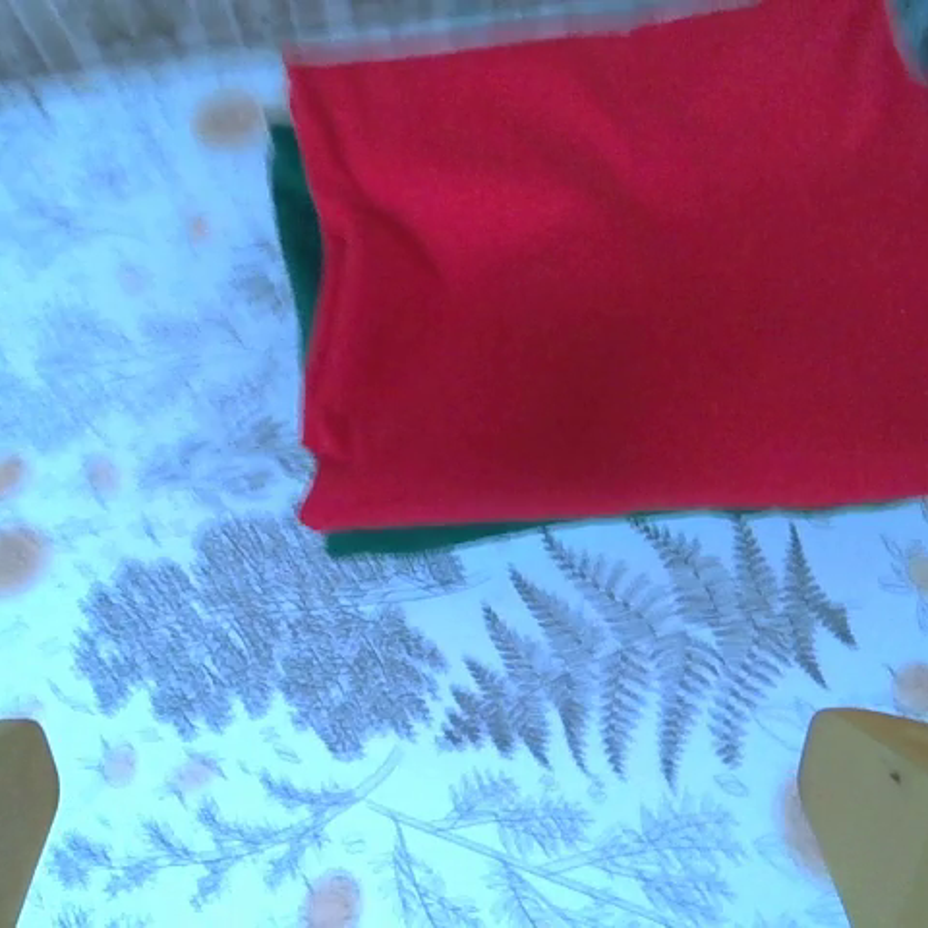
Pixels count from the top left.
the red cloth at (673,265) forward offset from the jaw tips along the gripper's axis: 196mm
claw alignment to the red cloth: 89mm to the right, then 23mm up
